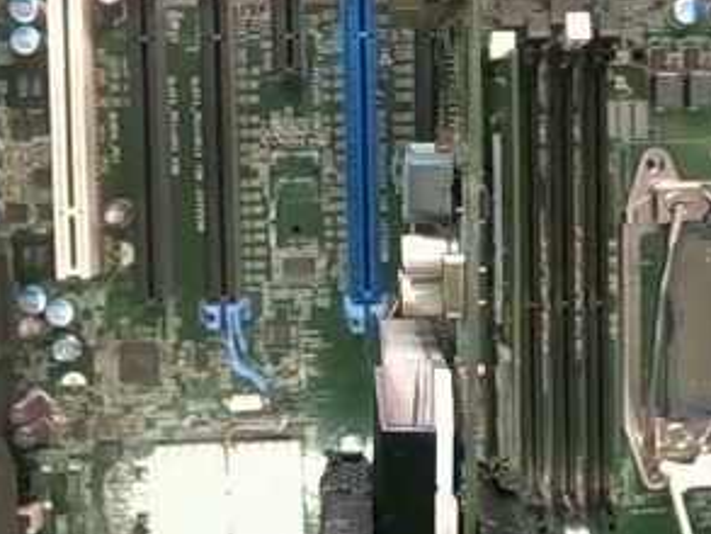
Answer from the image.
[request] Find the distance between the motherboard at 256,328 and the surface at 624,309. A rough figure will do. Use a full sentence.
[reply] The distance from the motherboard at 256,328 to the surface at 624,309 is 11 centimetres.
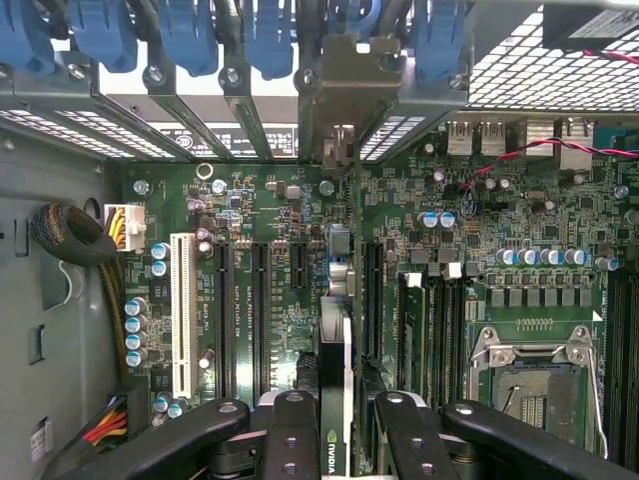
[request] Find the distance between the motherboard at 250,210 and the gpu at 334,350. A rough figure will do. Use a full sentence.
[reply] The distance from the motherboard at 250,210 to the gpu at 334,350 is 10 centimetres.
